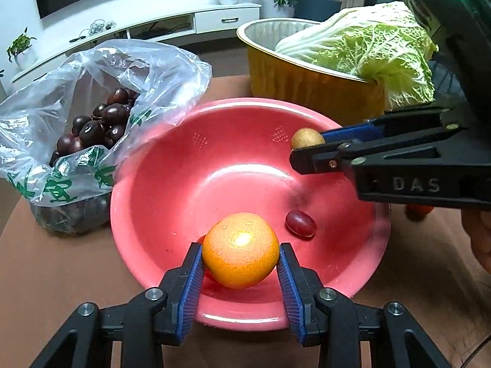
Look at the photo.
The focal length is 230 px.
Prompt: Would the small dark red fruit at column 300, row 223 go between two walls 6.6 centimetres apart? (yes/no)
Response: yes

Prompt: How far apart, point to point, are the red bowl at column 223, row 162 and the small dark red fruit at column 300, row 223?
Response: 9.5 centimetres

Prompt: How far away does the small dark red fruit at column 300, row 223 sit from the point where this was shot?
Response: 18.2 centimetres

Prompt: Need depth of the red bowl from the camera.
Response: 22.6 centimetres

